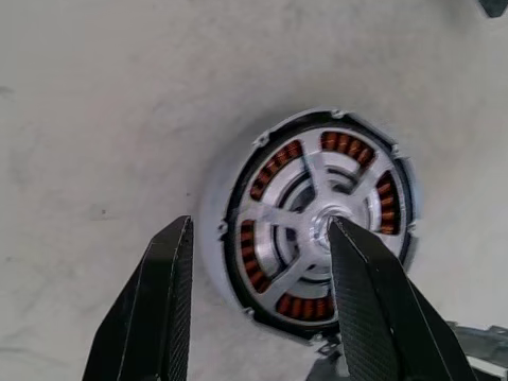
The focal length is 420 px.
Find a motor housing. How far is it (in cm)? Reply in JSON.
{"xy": [215, 234], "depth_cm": 16.3}
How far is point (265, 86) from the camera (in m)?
0.196
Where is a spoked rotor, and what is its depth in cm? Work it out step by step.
Location: (294, 215)
Opposite edges: (220, 294), (391, 141)
Apparent size = √((391 − 220)² + (294 − 141)²) = 229 px
True size ≈ 9.7 cm
Distance from the camera = focal length × true size ÷ apparent size = 420 × 9.7 ÷ 229 = 17.8 cm
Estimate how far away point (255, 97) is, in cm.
19.3
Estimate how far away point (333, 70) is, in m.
0.210
